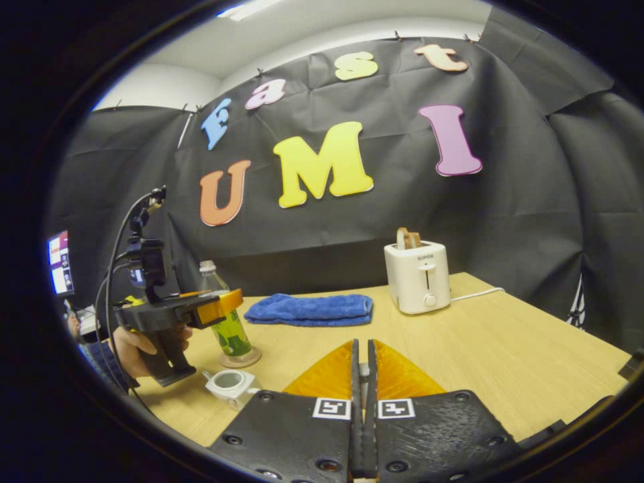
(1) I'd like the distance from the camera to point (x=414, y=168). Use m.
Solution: Around 0.596 meters.
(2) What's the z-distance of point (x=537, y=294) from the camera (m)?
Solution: Roughly 0.418 meters from the viewpoint.
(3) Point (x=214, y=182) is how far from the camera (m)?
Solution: About 0.933 meters from the camera.
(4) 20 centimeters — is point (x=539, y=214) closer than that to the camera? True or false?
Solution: False.
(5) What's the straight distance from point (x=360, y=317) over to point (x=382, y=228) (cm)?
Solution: 33.4 centimeters or so.
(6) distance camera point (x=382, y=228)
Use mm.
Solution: I'd say 652 millimeters.
